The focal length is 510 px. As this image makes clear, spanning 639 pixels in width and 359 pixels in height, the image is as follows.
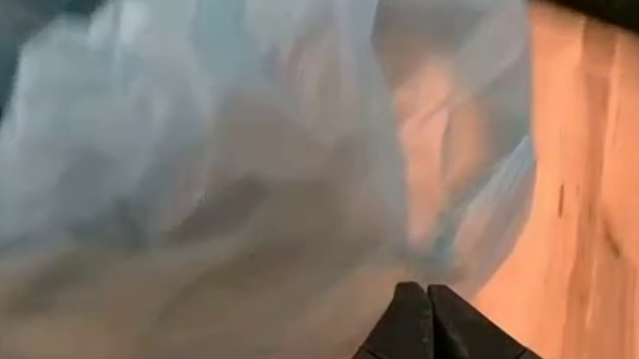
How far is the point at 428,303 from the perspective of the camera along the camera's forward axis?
0.295 feet

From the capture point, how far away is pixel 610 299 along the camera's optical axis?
318 mm

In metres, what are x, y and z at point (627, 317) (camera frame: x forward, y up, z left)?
(0.310, -0.093, -0.208)

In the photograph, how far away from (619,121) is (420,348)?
17.32 inches

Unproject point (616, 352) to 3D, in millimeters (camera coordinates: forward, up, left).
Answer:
(296, -111, -192)

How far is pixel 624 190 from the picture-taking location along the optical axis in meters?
0.377

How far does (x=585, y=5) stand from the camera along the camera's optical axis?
50.3 cm

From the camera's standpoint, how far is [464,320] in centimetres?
8.0

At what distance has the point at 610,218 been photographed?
1.179 ft

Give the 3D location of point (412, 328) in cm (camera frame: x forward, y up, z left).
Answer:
(7.8, -2.4, -1.5)

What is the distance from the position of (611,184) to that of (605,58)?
16.1 cm

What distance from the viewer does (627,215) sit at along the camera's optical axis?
36.2 centimetres

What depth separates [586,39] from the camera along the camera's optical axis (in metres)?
0.489

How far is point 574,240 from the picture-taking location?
34.6cm

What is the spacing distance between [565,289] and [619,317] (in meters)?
0.041
